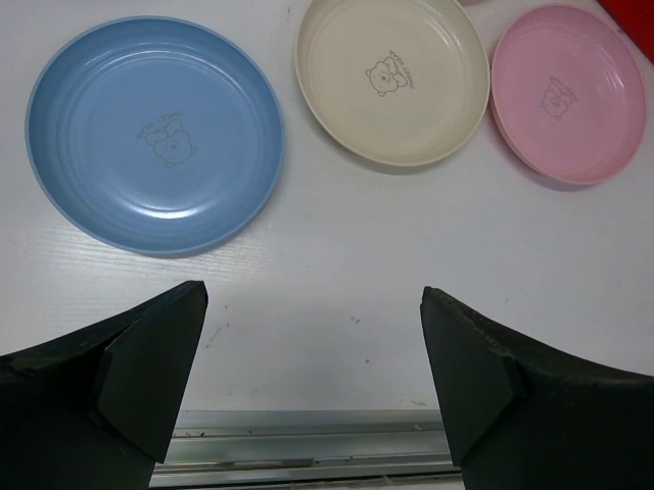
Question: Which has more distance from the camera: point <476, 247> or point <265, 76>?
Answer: Point <476, 247>.

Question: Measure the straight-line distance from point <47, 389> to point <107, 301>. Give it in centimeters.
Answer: 29.1 cm.

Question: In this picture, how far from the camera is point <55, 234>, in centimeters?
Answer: 32.1 cm.

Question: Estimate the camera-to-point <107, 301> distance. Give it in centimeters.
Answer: 32.6 cm.

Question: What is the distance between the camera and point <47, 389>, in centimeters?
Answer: 6.7 cm.

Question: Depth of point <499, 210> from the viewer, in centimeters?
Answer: 41.8 cm.

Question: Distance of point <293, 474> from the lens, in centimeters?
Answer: 35.7 cm.

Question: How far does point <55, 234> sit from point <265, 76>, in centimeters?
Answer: 21.7 cm.

